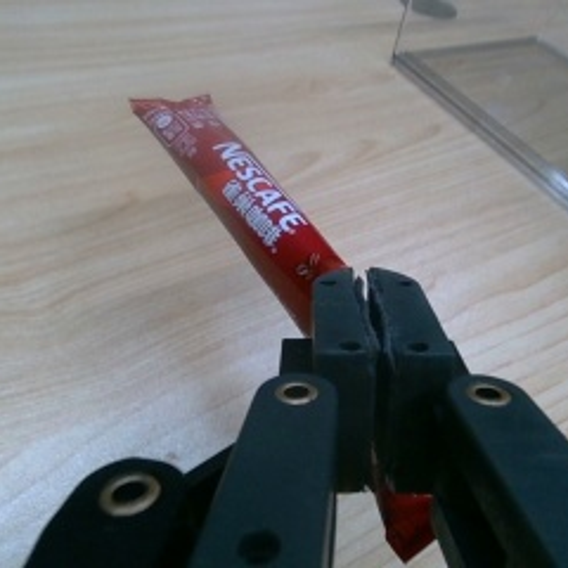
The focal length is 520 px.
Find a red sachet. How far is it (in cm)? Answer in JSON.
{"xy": [282, 244], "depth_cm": 13.3}
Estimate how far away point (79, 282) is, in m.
0.18
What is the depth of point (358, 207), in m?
0.24
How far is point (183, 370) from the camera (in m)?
0.17
